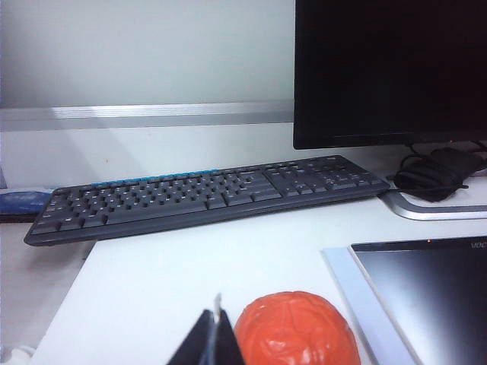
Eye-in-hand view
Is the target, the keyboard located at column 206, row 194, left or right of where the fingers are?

Left.

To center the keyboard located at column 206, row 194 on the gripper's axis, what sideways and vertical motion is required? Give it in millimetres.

49 millimetres to the left; 146 millimetres down.

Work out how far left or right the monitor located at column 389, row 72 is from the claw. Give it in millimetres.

164 millimetres to the right.

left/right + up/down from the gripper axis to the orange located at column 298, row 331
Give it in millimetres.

35 millimetres to the right; 79 millimetres down.

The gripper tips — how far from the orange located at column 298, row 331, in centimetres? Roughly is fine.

10 centimetres.

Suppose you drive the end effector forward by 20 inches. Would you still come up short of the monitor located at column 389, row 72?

No.

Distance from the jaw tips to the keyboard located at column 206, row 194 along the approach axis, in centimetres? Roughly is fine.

31 centimetres.

